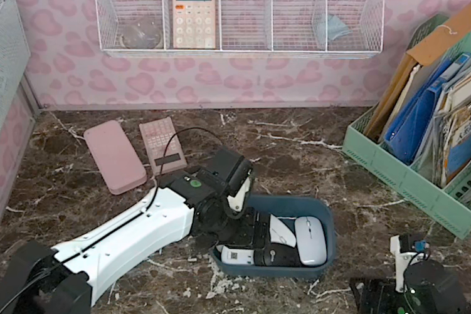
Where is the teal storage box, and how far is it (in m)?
(285, 206), 1.004 m
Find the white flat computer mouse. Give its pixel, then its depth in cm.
(278, 233), 95.7 cm
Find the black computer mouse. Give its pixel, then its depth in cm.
(277, 256), 90.4 cm
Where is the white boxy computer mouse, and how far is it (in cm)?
(229, 256), 90.6 cm
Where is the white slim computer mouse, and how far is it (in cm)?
(312, 245), 95.2 cm
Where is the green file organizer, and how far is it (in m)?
(454, 140), 0.947 m
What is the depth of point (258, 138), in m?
1.164
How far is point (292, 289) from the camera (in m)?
0.916
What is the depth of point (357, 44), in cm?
100.5
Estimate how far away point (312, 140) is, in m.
1.159
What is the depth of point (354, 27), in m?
1.035
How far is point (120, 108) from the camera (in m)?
1.245
